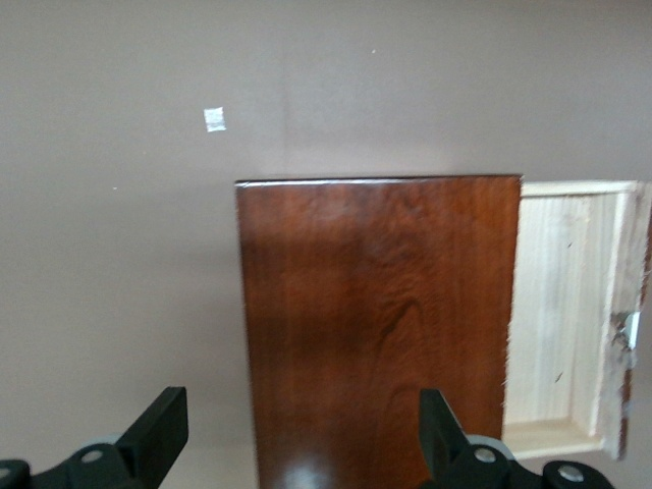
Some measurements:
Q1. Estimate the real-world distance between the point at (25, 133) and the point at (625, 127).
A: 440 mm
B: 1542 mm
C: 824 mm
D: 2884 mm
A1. C

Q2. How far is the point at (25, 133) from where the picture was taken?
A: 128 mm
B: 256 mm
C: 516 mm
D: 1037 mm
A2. C

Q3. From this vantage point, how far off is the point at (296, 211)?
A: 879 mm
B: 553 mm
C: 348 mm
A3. C

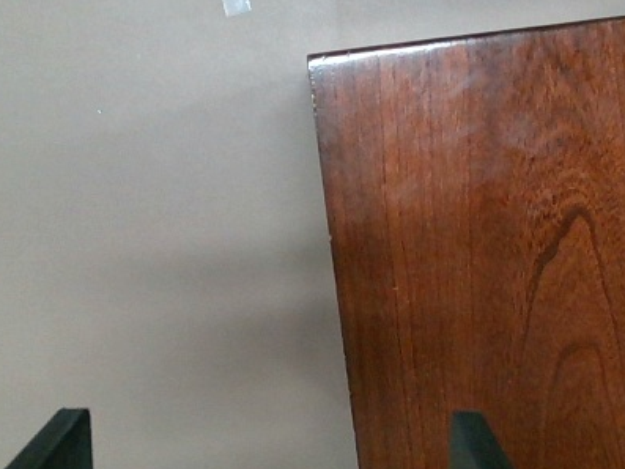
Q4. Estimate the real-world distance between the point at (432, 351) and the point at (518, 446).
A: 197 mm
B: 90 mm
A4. B

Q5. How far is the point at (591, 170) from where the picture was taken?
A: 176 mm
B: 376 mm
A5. B

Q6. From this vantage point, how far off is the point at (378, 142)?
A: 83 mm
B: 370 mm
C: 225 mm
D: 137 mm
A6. B

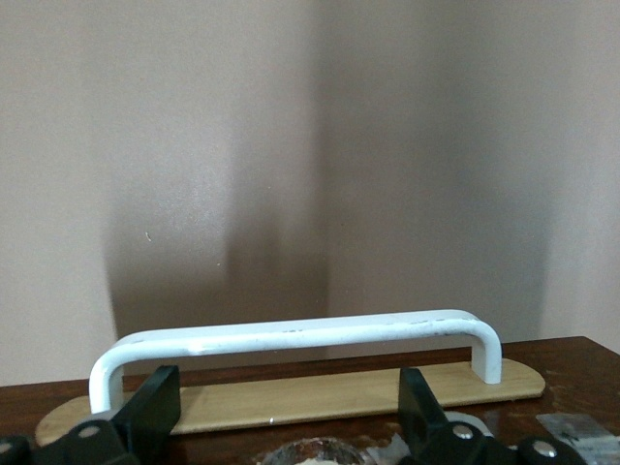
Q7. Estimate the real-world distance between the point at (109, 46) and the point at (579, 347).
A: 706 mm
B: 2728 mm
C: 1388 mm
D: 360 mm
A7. D

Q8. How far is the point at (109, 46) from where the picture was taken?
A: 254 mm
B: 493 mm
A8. A

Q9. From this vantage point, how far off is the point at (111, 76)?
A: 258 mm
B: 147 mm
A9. A

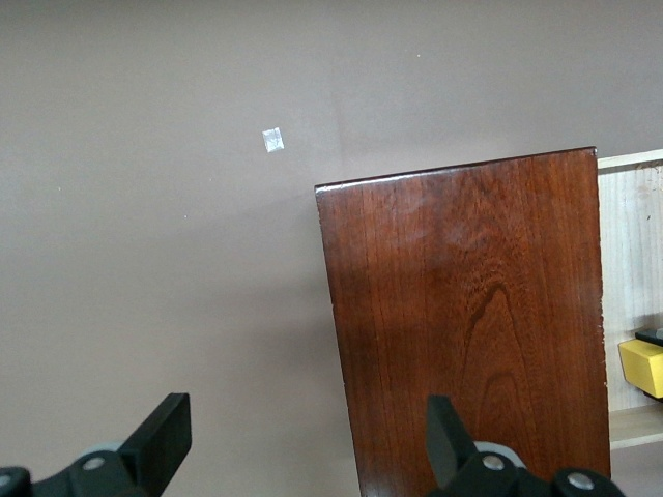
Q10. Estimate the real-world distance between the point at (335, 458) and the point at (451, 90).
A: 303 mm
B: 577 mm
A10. B

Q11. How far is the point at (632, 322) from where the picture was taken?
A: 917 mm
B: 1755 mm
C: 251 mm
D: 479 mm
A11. D

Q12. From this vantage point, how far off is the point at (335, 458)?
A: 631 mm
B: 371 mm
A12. A

